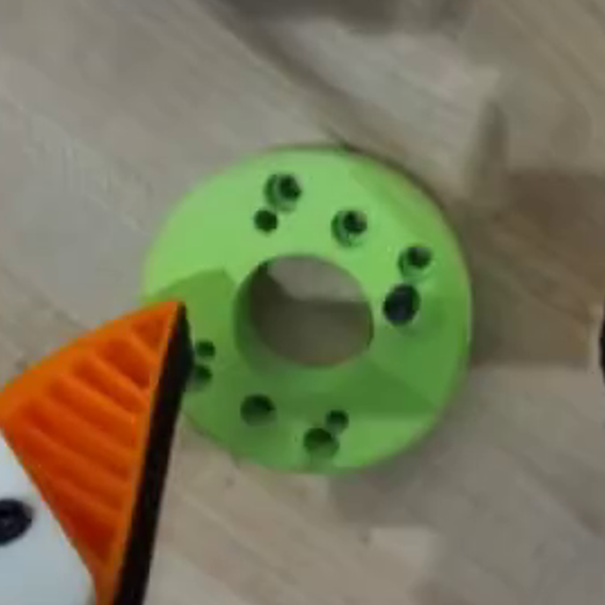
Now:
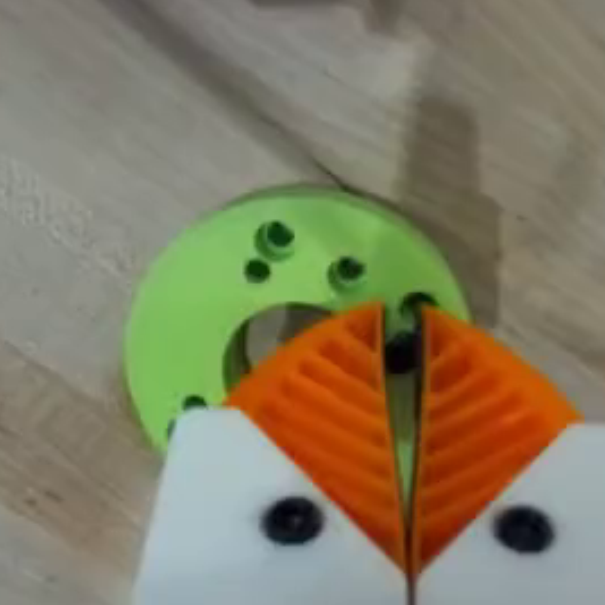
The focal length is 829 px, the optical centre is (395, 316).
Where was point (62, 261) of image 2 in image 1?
[89, 218]
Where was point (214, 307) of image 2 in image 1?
[225, 254]
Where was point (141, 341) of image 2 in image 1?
[156, 288]
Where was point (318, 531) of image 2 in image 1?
moved
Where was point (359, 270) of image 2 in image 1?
[363, 224]
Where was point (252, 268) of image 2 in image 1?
[261, 218]
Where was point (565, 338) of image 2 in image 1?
[562, 301]
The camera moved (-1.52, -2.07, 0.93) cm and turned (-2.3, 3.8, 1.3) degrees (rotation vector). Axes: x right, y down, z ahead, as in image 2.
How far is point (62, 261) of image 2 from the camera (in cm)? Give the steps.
Match in image 1: (89, 218)
Lens distortion: small
Without the rotation = (89, 218) rotated by (2.3, -3.8, -1.3) degrees = (20, 189)
Disparity in y = 189 - 261 = -72 px
Pixels from centre = 189 - 316 = -127 px
Depth = (focal length × move down - pixels from centre × move ahead) / disparity = (829 × (-2.07) - (-127) × 0.93) / (-72) = (-1716.03 - (-118.11)) / (-72) = -1597.92 / (-72) = 22.2 cm
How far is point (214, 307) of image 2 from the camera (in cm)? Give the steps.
Match in image 1: (225, 254)
Lens distortion: small
Without the rotation = (225, 254) rotated by (2.3, -3.8, -1.3) degrees = (164, 224)
Disparity in y = 224 - 307 = -83 px
Pixels from centre = 224 - 316 = -92 px
Depth = (focal length × move down - pixels from centre × move ahead) / disparity = (829 × (-2.07) - (-92) × 0.93) / (-83) = (-1716.03 - (-85.56)) / (-83) = -1630.47 / (-83) = 19.6 cm
